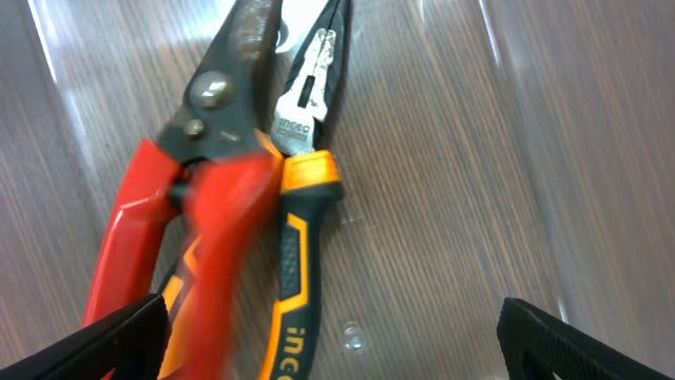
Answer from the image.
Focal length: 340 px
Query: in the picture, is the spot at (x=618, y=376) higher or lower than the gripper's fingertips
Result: In the picture, the spot at (x=618, y=376) appears lower than the gripper's fingertips.
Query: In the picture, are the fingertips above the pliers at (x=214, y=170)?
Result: No.
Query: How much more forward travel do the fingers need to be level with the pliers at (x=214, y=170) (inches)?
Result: Something like 1.1 in.
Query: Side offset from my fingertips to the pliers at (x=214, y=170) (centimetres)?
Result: 3.8 cm left to line up with the pliers at (x=214, y=170).
